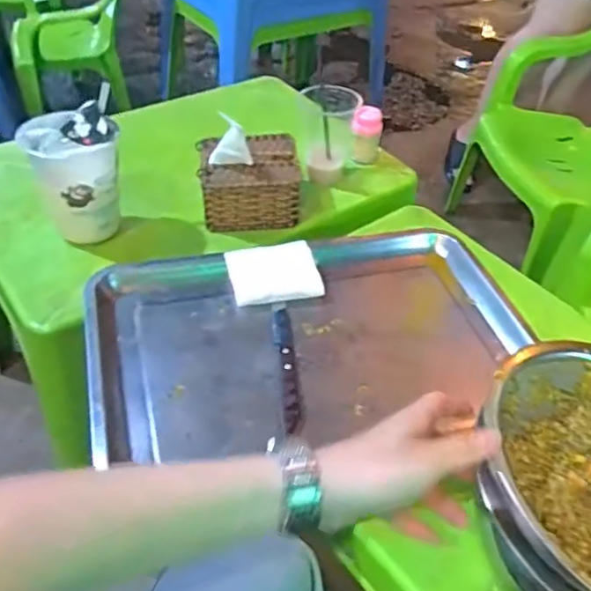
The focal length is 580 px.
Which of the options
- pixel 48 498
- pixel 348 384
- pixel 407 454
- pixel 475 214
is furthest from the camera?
pixel 475 214

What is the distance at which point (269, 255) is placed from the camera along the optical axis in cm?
72.1

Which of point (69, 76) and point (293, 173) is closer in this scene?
point (293, 173)

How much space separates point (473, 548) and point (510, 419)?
0.116 m

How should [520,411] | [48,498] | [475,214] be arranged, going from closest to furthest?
[48,498] < [520,411] < [475,214]

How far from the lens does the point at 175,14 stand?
182.7 cm

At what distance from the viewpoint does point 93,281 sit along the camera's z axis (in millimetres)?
653

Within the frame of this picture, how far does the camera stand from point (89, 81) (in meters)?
2.340

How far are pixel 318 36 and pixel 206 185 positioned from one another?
1.898 meters

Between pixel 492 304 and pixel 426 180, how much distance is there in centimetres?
113.3

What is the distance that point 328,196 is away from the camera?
2.846ft

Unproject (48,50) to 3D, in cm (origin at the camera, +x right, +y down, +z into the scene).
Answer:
(-71.2, -70.5, 168.1)

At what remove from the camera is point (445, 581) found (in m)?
0.485

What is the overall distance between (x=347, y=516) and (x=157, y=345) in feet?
1.133

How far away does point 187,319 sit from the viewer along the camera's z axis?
2.150 ft

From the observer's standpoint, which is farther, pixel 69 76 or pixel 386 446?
pixel 69 76

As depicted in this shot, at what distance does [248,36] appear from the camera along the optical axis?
165.8 centimetres

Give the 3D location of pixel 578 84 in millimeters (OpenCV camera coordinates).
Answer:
(846, -632, 1732)

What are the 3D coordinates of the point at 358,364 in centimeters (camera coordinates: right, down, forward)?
(7.1, 7.8, 65.3)

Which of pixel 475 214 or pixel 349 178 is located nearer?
pixel 349 178

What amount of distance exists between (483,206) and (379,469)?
1.553 metres

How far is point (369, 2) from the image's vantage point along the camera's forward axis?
1.751 metres

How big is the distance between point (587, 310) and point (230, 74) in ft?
3.908
